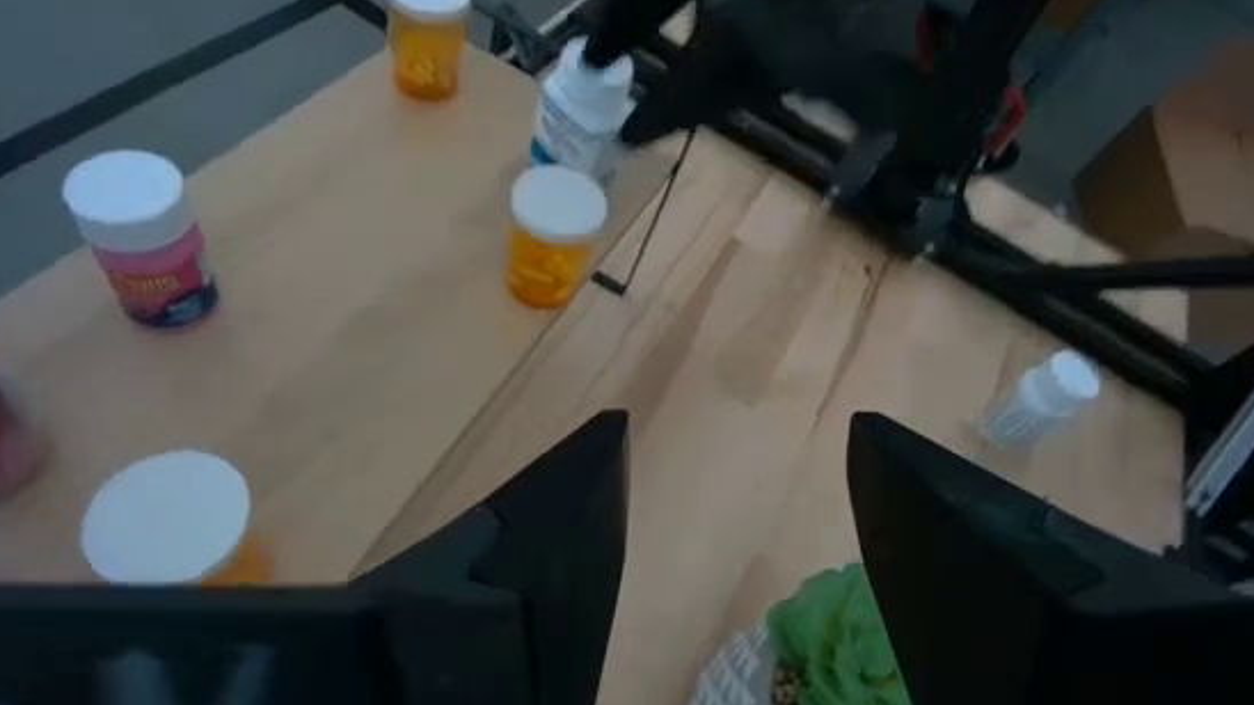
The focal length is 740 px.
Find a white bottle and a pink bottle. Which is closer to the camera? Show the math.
White bottle: at (1056, 387), depth ~ 57.2 cm
Pink bottle: at (124, 197), depth ~ 27.6 cm
Compare the depths: 27.6 < 57.2
Closer: pink bottle
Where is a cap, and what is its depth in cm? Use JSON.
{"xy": [165, 520], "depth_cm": 22.9}
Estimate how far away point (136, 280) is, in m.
0.299
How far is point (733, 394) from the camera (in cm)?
58.7
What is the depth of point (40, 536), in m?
0.271
